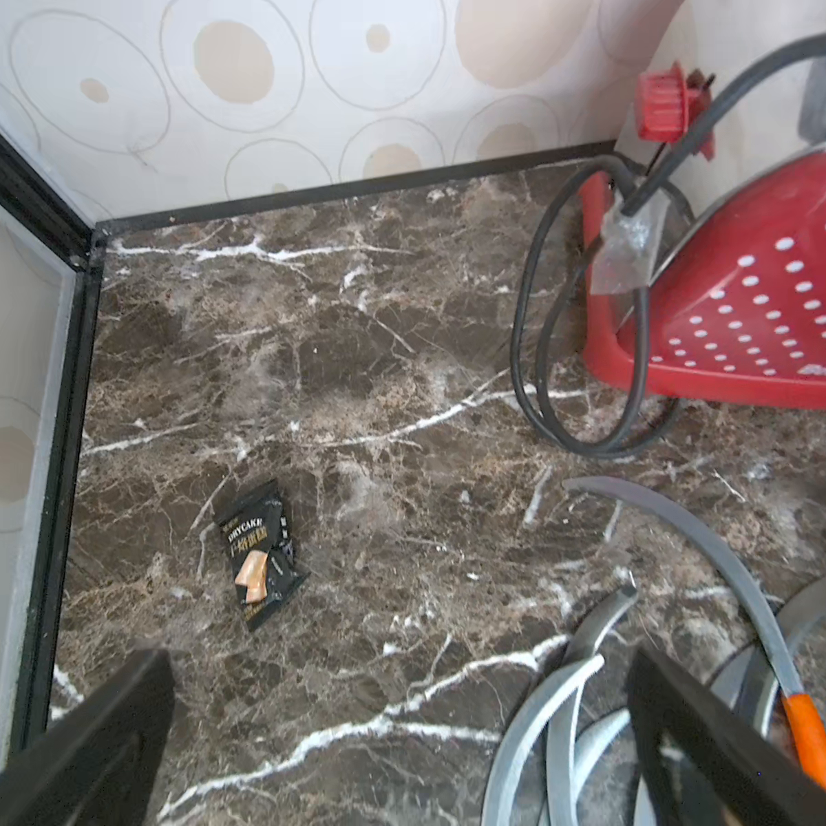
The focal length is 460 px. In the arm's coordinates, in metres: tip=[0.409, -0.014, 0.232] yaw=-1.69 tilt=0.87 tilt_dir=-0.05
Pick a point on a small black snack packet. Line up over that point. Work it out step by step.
Small black snack packet: pixel (257, 553)
Going straight down, the gripper lands at: (430, 635)
Error right in the image ~ -0.113 m
Error up in the image ~ 0.047 m
Image right, in the arm's axes = (cos(yaw), sin(yaw)) = (cos(-1.69), sin(-1.69)) = (-0.119, -0.993)
Image up, in the arm's axes = (-sin(yaw), cos(yaw)) = (0.993, -0.119)
Move = error right * image right + error up * image up = -0.113 * (-0.119, -0.993) + 0.047 * (0.993, -0.119) = (0.060, 0.107) m
Goal = tip + move = (0.409, -0.014) + (0.060, 0.107) = (0.469, 0.093) m
Distance to move = sqrt(0.060**2 + 0.107**2) = 0.123 m
Lined up before the move (within 0.02 m)? 0.123 >= 0.02, so no
